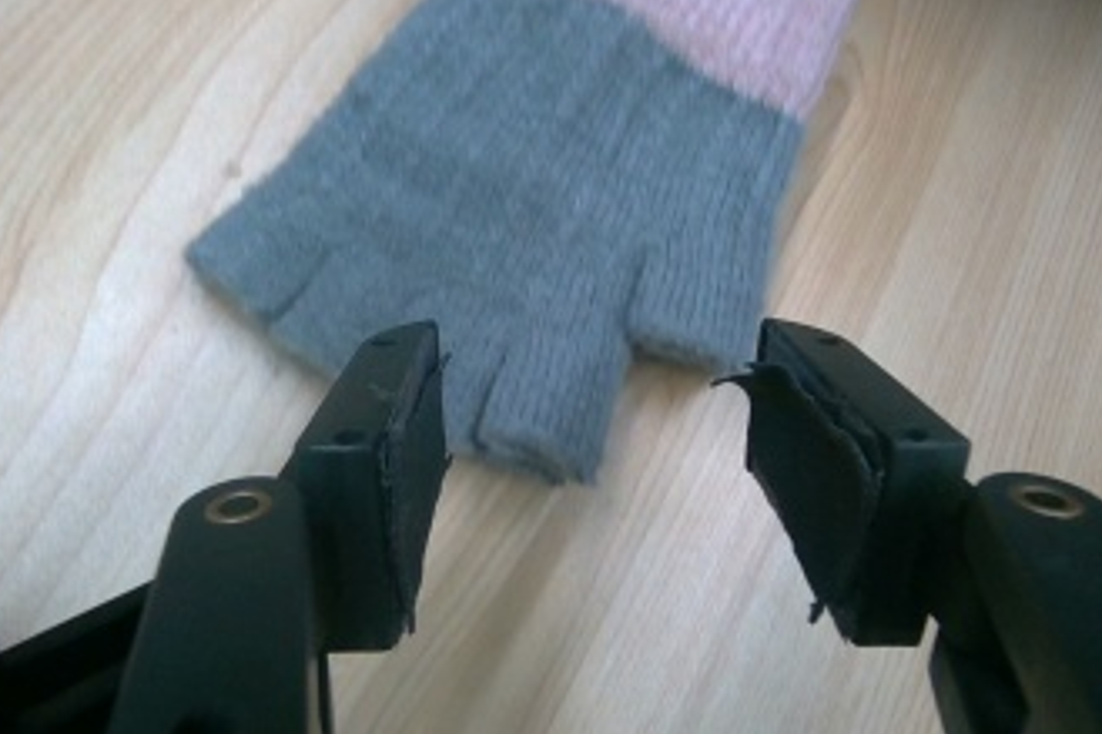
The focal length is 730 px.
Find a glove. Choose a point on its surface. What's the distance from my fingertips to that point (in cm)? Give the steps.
Where the fingertips would meet: pixel (585, 360), depth ≈ 10.8 cm
Glove: pixel (530, 192), depth ≈ 16.9 cm
Forward = object depth - fingertip depth = 16.9 - 10.8 = 6.1 cm
Right of the fingertips ≈ -1.0 cm
Down from the fingertips ≈ -4.2 cm
Distance = √(forward² + right² + down²) = √(6.1² + (-1.0)² + (-4.2)²) = 7.5 cm
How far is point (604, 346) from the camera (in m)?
0.16
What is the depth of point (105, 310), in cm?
15.6
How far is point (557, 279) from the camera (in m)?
0.16
